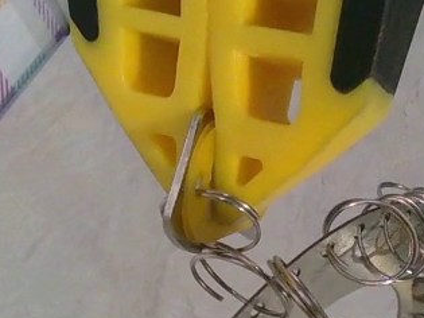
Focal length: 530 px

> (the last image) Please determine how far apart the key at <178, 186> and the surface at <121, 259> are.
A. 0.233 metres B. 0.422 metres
B. 0.422 metres
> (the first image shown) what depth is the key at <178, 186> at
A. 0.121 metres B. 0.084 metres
B. 0.084 metres
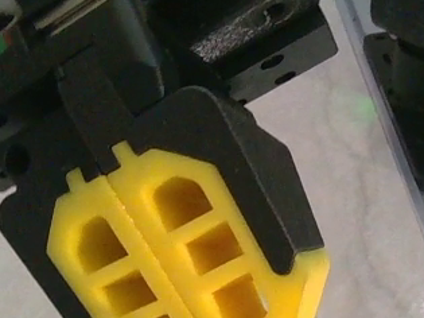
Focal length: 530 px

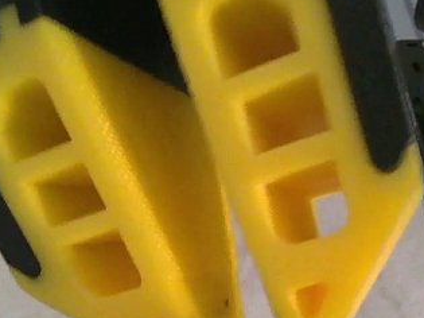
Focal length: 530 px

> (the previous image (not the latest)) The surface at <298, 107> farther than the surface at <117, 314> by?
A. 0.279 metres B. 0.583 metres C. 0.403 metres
C. 0.403 metres
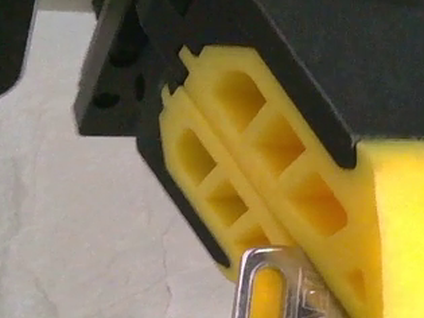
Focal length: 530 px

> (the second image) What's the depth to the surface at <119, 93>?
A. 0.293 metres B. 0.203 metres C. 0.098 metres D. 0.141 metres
C. 0.098 metres
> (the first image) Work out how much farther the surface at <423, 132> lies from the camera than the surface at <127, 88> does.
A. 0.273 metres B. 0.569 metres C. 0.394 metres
C. 0.394 metres
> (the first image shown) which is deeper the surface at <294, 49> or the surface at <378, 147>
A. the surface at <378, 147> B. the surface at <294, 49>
A. the surface at <378, 147>
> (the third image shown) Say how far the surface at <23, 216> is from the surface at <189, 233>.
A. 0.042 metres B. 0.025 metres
B. 0.025 metres
